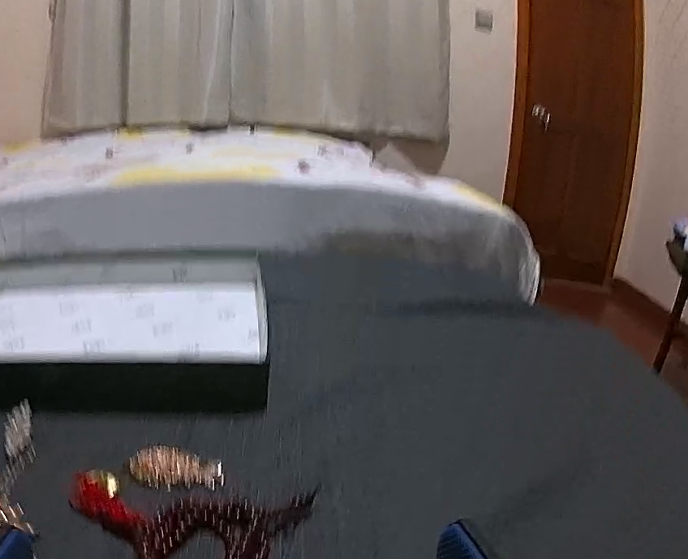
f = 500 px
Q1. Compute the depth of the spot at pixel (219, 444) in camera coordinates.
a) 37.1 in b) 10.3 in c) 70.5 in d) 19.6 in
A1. b)

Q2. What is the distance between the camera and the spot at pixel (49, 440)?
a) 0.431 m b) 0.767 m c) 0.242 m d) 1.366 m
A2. c)

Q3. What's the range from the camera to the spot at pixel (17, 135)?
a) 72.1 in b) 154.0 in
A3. a)

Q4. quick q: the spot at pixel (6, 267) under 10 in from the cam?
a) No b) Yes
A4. a)

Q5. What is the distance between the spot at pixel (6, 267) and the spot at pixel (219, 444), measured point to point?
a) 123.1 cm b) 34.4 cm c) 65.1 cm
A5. b)

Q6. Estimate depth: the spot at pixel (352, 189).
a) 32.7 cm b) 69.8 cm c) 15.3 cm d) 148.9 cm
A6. b)

